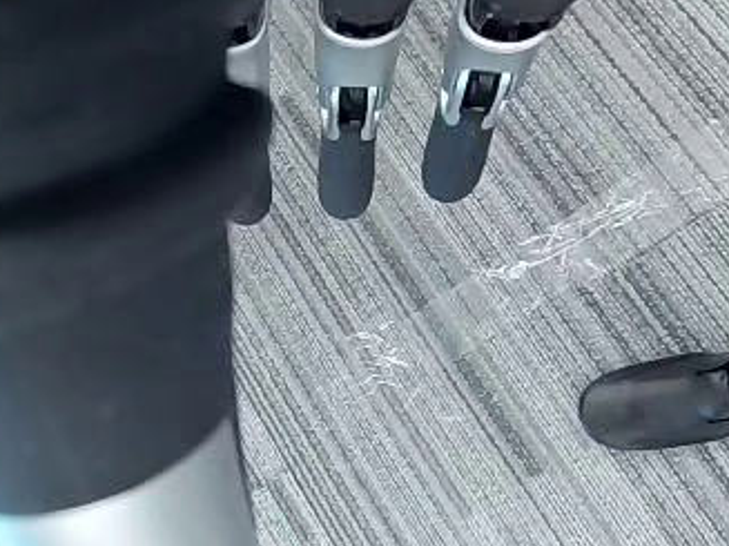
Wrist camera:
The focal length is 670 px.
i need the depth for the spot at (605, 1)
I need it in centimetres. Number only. 62.9
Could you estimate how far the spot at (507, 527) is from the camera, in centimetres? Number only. 57.6
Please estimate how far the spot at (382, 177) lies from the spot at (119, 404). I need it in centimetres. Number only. 61.3
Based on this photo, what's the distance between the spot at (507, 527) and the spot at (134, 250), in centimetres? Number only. 59.0
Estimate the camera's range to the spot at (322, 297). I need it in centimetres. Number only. 64.6
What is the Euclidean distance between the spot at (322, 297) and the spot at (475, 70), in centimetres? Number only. 51.8
